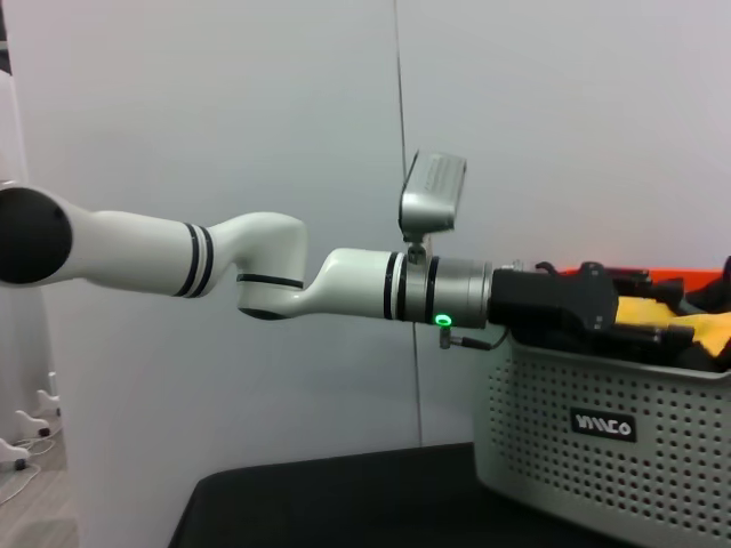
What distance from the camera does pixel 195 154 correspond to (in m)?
0.76

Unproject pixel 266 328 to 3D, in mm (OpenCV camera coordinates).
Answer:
(-124, 61, 802)

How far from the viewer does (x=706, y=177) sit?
2.727 ft

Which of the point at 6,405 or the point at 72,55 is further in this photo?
the point at 6,405

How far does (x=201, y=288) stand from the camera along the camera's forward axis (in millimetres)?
533

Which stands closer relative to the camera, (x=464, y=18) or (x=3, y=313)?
(x=464, y=18)

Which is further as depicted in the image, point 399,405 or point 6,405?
point 6,405

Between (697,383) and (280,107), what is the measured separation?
1.643 feet

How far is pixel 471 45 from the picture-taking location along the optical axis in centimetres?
78.0

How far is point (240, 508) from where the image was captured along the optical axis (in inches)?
27.44

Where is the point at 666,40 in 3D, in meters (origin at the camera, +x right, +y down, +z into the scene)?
(0.335, -0.269, 0.798)

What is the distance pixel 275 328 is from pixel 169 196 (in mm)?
189

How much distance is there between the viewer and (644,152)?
821mm

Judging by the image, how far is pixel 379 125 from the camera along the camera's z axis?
78.4cm

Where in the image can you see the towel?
[697, 325]

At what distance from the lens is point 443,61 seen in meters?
0.78

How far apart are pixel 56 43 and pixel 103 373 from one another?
0.35m

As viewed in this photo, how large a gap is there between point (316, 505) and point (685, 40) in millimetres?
658
